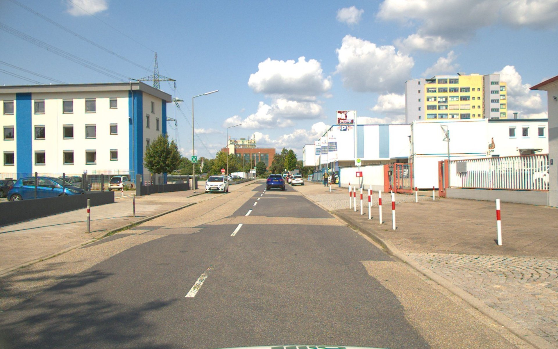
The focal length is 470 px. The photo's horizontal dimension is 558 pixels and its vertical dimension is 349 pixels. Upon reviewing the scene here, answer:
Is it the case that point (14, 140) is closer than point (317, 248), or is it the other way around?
point (317, 248)

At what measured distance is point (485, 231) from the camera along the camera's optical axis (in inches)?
459

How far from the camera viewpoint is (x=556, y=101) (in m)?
17.5

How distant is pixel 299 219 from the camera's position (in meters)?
17.9

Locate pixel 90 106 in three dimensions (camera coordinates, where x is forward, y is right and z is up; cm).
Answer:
(5983, -2461, 789)

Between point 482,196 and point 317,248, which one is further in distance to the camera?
point 482,196

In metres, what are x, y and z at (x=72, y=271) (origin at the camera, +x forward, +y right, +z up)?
(8.34, -3.76, -1.69)

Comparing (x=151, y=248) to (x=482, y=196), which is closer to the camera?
(x=151, y=248)

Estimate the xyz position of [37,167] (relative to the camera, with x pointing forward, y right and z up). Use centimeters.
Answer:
(5851, -3070, 46)

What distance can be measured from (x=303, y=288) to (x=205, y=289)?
4.68 feet

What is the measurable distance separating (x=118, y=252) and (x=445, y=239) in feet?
24.2

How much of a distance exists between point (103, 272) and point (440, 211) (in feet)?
43.9

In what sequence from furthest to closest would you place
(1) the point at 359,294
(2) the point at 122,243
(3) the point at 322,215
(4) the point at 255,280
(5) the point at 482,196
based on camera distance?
(5) the point at 482,196
(3) the point at 322,215
(2) the point at 122,243
(4) the point at 255,280
(1) the point at 359,294

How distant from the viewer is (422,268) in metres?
8.28

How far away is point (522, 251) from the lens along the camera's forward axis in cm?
897

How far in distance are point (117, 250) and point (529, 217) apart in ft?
40.4

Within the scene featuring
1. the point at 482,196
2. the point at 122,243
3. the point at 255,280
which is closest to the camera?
the point at 255,280

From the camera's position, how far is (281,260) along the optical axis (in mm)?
9007

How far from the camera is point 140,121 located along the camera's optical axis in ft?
193

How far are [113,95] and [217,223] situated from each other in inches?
1820

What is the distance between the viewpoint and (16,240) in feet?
40.7

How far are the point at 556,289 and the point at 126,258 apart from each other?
24.9ft

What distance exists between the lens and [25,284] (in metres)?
7.45
